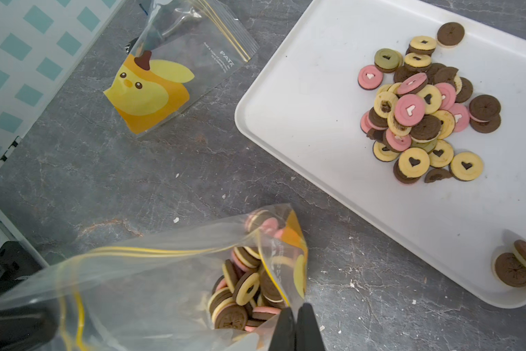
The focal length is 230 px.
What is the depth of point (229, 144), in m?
0.33
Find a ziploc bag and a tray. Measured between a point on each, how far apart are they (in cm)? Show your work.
Ziploc bag: at (183, 72), depth ≈ 31.4 cm
Tray: at (453, 220), depth ≈ 25.4 cm
Offset across the image ≈ 37.2 cm
Depth offset = 31.4 - 25.4 = 6.0 cm
Distance = √(offset across the image² + depth offset²) = √(37.2² + 6.0²) = 37.7 cm
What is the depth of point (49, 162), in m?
0.37
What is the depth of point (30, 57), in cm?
41.8
